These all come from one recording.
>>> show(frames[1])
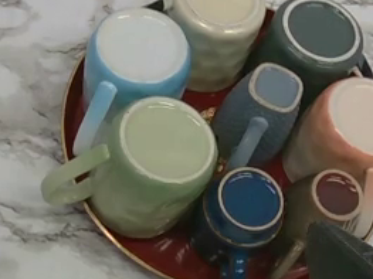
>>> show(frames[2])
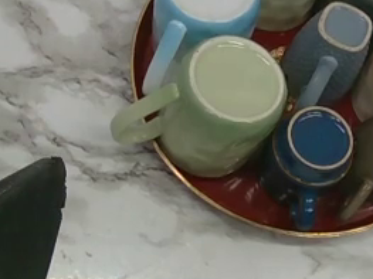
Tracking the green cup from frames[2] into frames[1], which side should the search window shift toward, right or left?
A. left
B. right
A. left

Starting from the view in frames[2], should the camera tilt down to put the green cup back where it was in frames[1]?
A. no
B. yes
A. no

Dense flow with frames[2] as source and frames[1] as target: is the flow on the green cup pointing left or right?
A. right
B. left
B. left

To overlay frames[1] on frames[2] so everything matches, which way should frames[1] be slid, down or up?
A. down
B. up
B. up

